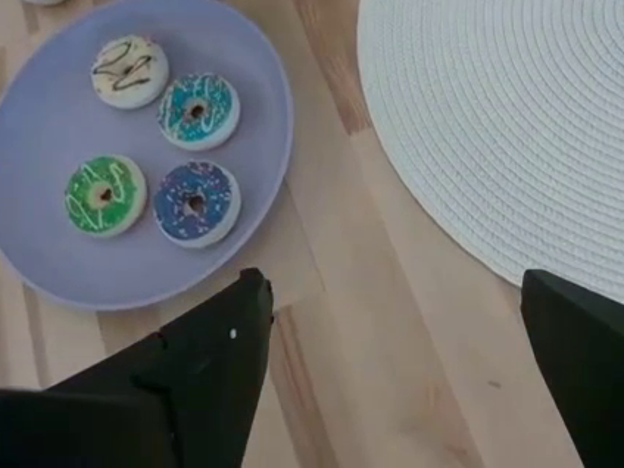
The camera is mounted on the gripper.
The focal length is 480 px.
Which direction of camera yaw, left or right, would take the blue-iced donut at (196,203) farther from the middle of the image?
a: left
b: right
b
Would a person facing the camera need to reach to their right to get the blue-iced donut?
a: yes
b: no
a
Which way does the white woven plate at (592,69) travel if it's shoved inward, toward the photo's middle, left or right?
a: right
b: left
b
